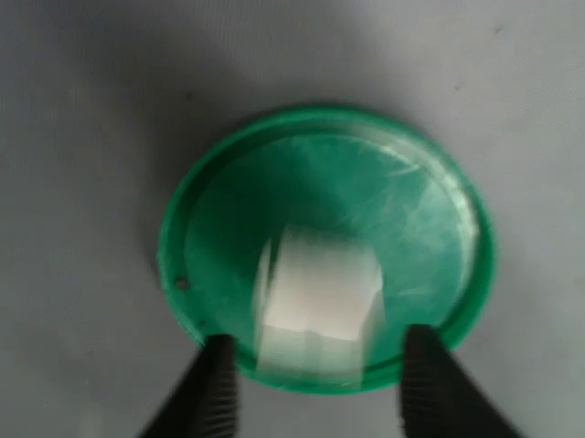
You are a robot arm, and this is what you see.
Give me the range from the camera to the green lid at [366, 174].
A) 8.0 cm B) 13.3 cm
B

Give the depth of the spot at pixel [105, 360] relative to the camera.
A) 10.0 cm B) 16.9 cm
B

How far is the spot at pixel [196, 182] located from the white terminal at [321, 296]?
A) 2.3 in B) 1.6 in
B

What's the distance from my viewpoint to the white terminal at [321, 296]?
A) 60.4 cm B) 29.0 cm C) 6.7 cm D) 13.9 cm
D

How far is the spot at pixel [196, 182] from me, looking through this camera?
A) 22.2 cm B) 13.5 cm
B

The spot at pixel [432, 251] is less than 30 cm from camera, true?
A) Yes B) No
A

